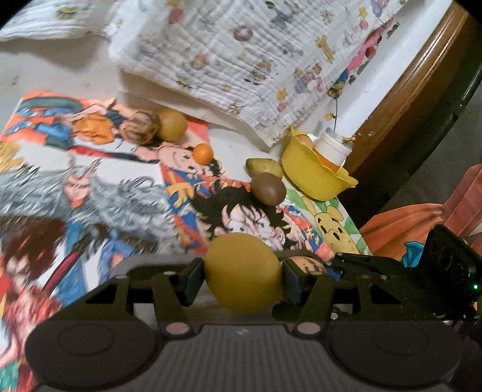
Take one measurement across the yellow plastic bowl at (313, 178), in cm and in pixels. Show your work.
True size ≈ 16.8 cm
Opposite edges: (286, 147), (338, 194)
Apparent size = √((338 - 286)² + (194 - 147)²) = 70 px
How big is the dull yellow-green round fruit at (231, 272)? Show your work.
True size ≈ 4.7 cm
Opposite edges: (205, 273), (281, 272)
Apparent size = √((281 - 205)² + (273 - 272)²) = 76 px
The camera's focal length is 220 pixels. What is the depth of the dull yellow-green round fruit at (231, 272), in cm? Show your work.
Distance = focal length · true size / apparent size = 220 · 4.7 / 76 = 13.6 cm
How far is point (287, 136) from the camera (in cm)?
54.6
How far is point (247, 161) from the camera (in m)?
0.420
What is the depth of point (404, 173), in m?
0.633
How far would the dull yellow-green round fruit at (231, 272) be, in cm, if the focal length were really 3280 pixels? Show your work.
Distance = focal length · true size / apparent size = 3280 · 4.7 / 76 = 202.8 cm
